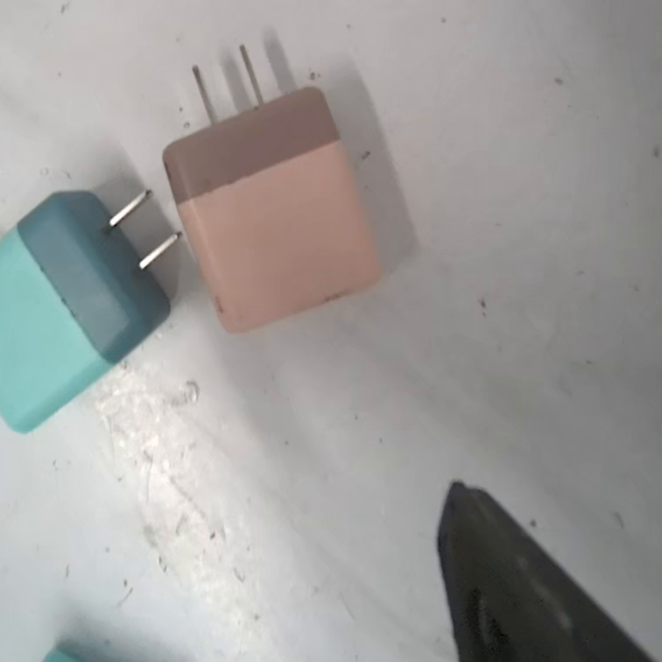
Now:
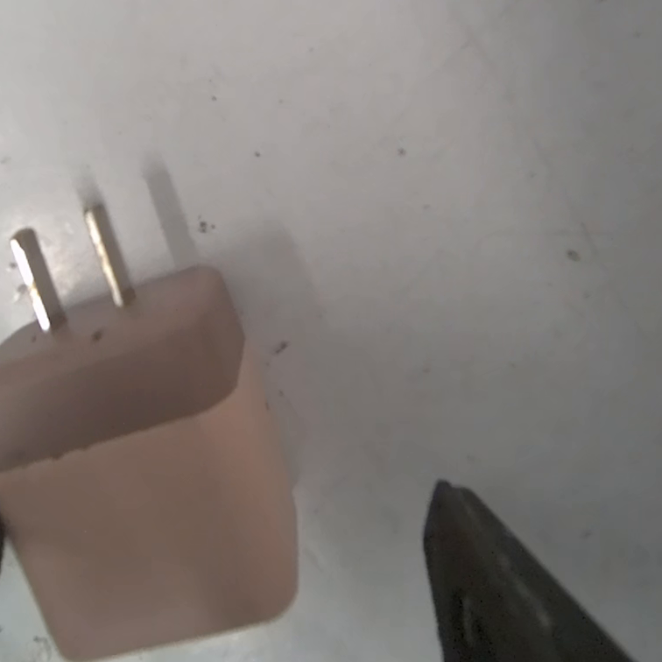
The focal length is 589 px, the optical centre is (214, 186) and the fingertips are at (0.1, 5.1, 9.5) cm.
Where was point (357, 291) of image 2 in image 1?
[417, 114]
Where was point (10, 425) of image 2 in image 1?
[198, 168]
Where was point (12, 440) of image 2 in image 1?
[200, 175]
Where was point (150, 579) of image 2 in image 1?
[290, 261]
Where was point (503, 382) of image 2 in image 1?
[516, 169]
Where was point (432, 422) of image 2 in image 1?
[469, 199]
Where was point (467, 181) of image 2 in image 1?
[486, 37]
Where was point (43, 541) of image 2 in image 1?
[219, 244]
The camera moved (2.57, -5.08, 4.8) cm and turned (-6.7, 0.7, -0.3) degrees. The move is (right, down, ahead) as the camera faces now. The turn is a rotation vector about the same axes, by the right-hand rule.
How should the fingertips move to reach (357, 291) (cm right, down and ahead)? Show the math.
In image 1: (417, 114)
Lens distortion: small
Without the rotation = (417, 114) rotated by (6.7, -0.7, 0.3) degrees = (414, 44)
Parallax in y = 44 − 291 = -247 px
Pixels from centre = 44 − 186 = -142 px
Depth = (focal length × move down − pixels from centre × move ahead) ÷ parallax = (589 × (-5.08) − (-142) × 4.8) ÷ (-247) = (-2992.12 − (-681.6)) ÷ (-247) = -2310.52 ÷ (-247) = 9.4 cm
Right of the camera = (x − centre x) × depth ÷ focal length = (357 − 214) × 9.4 ÷ 589 = 2.3 cm
Down from the camera = (y − centre y) × depth ÷ focal length = (291 − 186) × 9.4 ÷ 589 = 1.7 cm
From the fingertips = (right, down, depth) − fingertips = (2.3, 1.7, 9.4) − (0.1, 5.1, 9.5) = (2.2, -3.4, -0.1) cm
If I closed now, would that point be between the fingertips? no
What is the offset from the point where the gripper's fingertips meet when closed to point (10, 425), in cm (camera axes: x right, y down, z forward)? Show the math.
In image 1: (198, 168)
Lens distortion: small
Without the rotation = (198, 168) rotated by (6.7, -0.7, 0.3) degrees = (191, 98)
Parallax in y = 98 − 425 = -327 px
Pixels from centre = 98 − 186 = -88 px
Depth = (focal length × move down − pixels from centre × move ahead) ÷ parallax = (589 × (-5.08) − (-88) × 4.8) ÷ (-327) = (-2992.12 − (-422.4)) ÷ (-327) = -2569.72 ÷ (-327) = 7.9 cm
Right of the camera ≈ -2.7 cm
Down from the camera ≈ 3.0 cm
From the fingertips = (right, down, depth) − fingertips = (-2.7, 3.0, 7.9) − (0.1, 5.1, 9.5) = (-2.8, -2.1, -1.6) cm
If I closed now, would that point be between the fingertips? no
